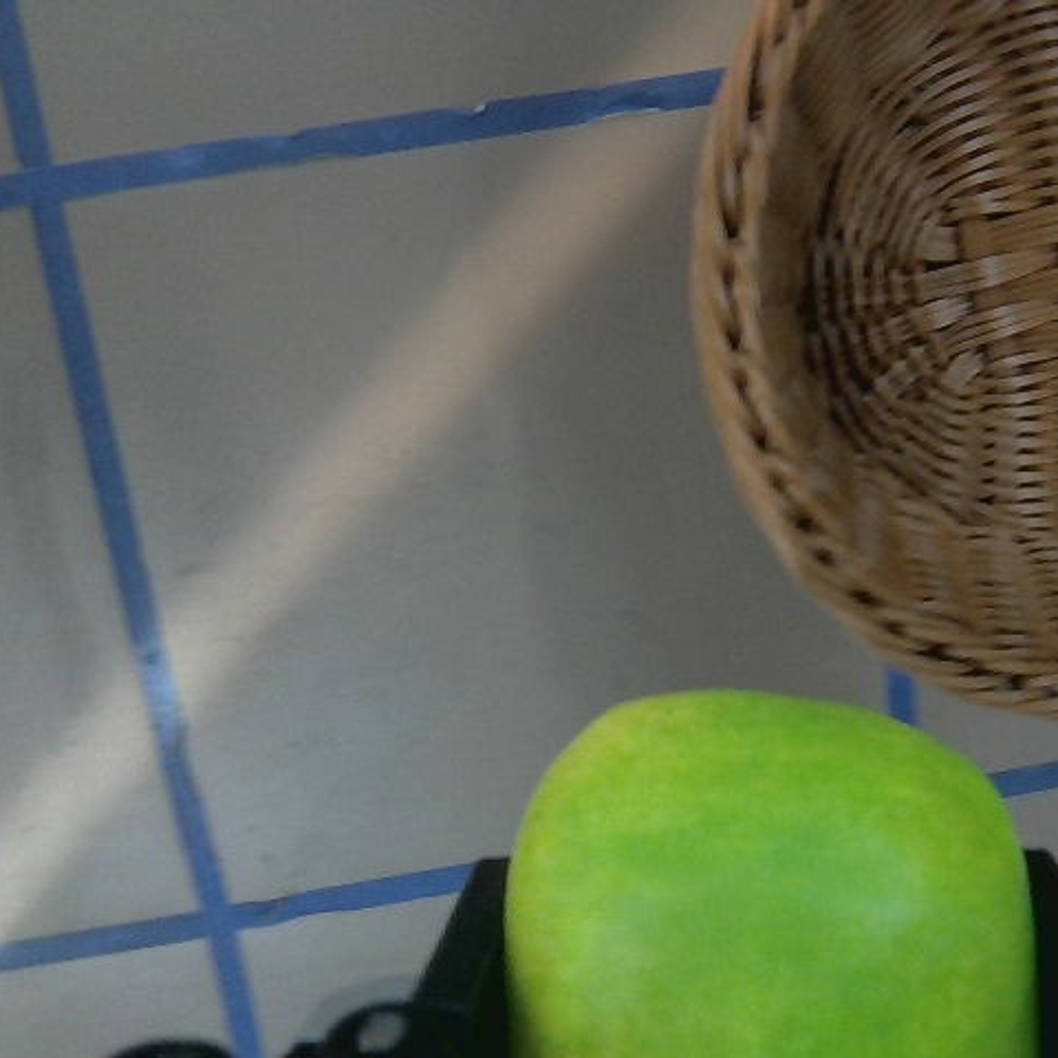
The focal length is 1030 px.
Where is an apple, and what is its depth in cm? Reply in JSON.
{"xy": [757, 876], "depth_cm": 12.5}
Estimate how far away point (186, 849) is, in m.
0.336
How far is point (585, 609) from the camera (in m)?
0.331
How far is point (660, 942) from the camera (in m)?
0.123
